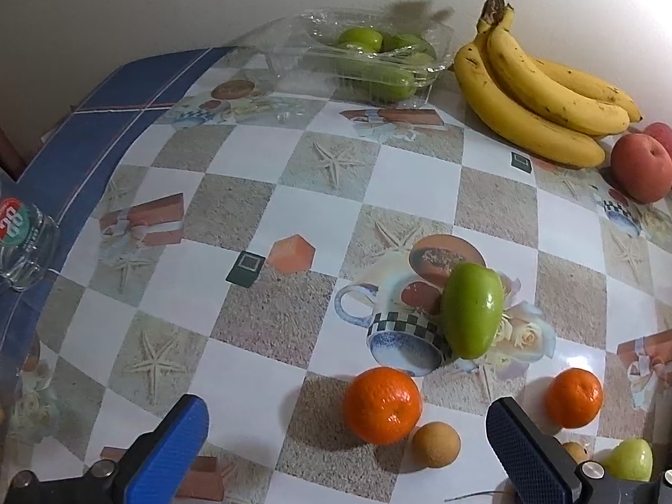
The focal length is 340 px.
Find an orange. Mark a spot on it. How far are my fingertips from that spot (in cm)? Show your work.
Where the fingertips would meet: at (343, 386), depth ≈ 13.1 cm
Orange: at (382, 405), depth ≈ 15.0 cm
Ahead = object depth − fingertip depth = 15.0 − 13.1 = 1.9 cm
Right of the fingertips ≈ 1.8 cm
Down from the fingertips ≈ 1.5 cm
Straight-line distance = √(ahead² + right² + down²) = √(1.9² + 1.8² + 1.5²) = 3.0 cm
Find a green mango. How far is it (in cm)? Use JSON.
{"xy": [473, 287], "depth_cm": 17.2}
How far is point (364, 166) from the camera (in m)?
0.246
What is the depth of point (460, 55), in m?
0.236
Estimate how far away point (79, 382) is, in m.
0.188
